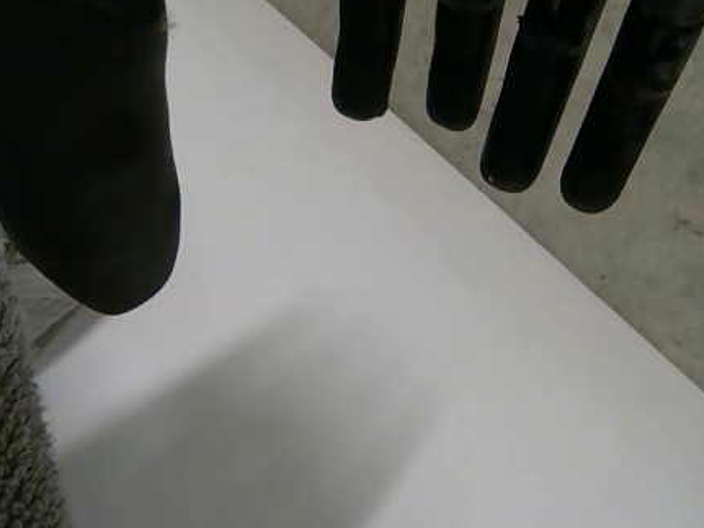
How far is pixel 479,396 from where the picture was taken? (in centimetres)

approx. 37.7 centimetres

Between pixel 479,396 and pixel 304,384, how far is it? (in centimetres)

approx. 12.6 centimetres

When you look at this picture and think about how far things are from the camera, which would you say is nearer, pixel 304,384 or pixel 257,36?

pixel 304,384

Is the camera more than 90 centimetres away from pixel 311,246?

no

What's the range from the camera to pixel 690,523? (in centimetres)

approx. 41.8 centimetres

Can you tell how far pixel 327,314 is from the camera? (in centimetres)

approx. 35.1 centimetres

Distance of pixel 410,422 from camera < 70 centimetres?

yes

I'd like to know the distance between pixel 311,246 and pixel 410,422. (in centimetres)

approx. 12.9 centimetres

